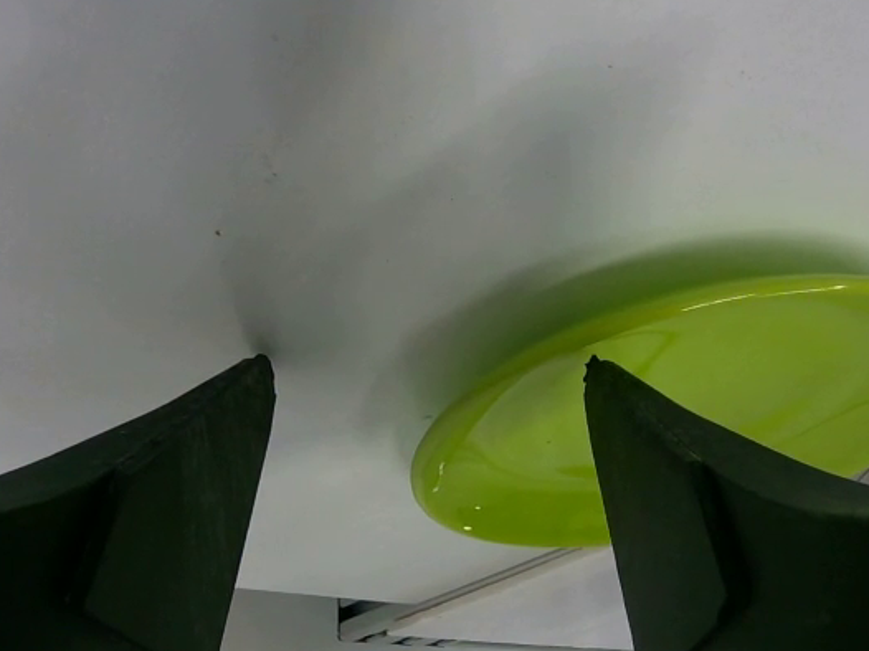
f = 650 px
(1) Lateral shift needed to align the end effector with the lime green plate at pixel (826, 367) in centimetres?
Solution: right by 10.5
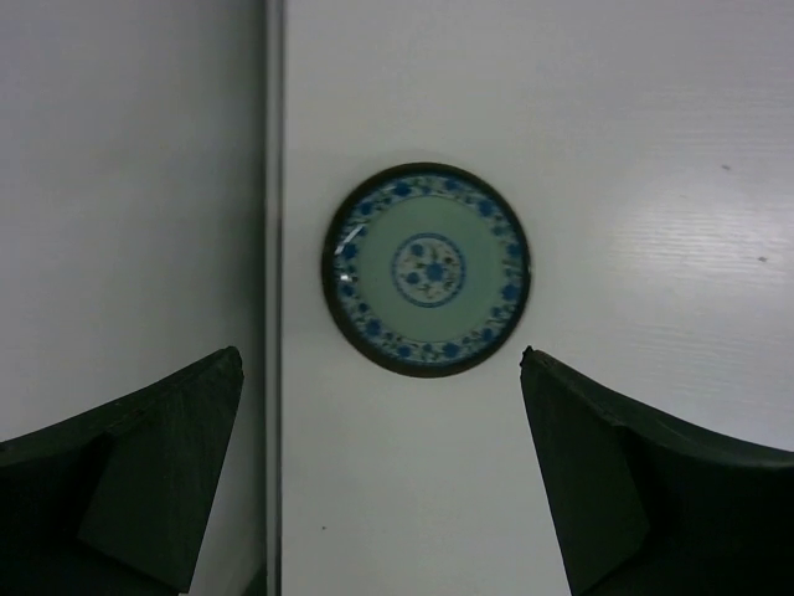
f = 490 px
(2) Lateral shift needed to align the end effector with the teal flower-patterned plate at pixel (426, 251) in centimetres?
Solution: right by 2.6
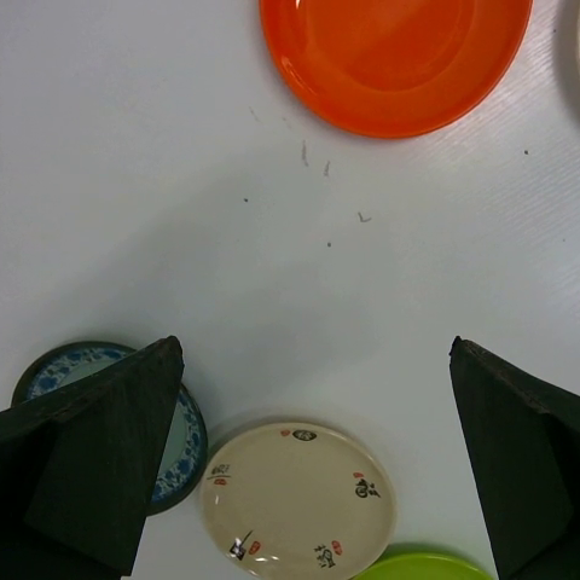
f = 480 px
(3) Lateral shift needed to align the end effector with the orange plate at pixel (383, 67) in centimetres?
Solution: right by 3.7
